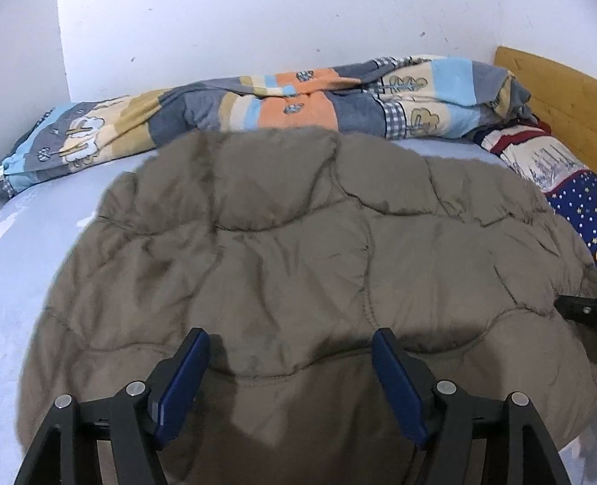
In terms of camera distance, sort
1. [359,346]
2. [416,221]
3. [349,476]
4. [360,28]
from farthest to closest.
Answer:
[360,28] → [416,221] → [359,346] → [349,476]

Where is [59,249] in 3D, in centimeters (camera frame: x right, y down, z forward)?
(-36.1, 0.4, 29.8)

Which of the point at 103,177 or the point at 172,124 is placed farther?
the point at 172,124

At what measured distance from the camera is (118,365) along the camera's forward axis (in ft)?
0.362

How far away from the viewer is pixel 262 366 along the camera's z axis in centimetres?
10.8

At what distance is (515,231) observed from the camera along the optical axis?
0.590 feet

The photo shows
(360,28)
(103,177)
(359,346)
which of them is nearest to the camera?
(359,346)

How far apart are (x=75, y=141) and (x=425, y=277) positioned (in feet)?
2.645

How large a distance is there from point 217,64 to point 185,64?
127 mm

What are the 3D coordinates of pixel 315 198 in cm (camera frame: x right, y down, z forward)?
(1.0, -2.7, 16.7)

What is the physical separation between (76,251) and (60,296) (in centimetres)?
4.4

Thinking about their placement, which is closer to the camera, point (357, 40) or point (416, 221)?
point (416, 221)

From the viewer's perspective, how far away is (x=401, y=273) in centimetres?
12.7

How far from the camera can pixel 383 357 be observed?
0.296ft

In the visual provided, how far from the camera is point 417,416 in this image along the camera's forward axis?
0.194ft

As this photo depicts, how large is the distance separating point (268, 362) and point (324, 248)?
0.209 ft

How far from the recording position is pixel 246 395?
10.2 cm

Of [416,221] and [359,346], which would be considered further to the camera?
[416,221]

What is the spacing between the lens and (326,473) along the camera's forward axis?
7.6 cm

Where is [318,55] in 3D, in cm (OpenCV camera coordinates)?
(8.0, -71.4, 86.9)

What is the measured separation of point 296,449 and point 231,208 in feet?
0.485

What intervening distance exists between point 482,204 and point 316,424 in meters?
0.211

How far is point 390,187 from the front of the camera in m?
0.170
